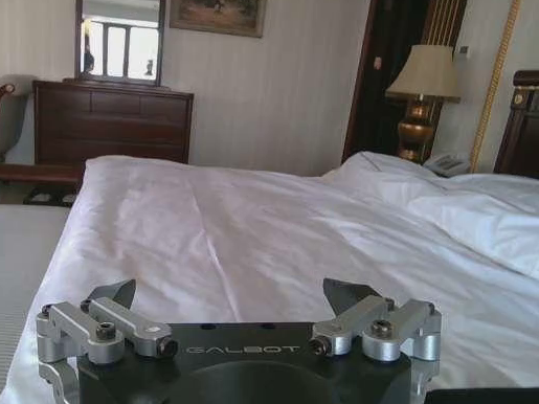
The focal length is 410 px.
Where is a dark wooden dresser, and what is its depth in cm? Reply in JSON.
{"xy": [84, 119], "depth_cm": 305.9}
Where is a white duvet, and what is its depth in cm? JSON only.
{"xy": [219, 245], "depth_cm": 92.9}
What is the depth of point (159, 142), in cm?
319.9
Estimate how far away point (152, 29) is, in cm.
336.9
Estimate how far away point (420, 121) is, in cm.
261.2
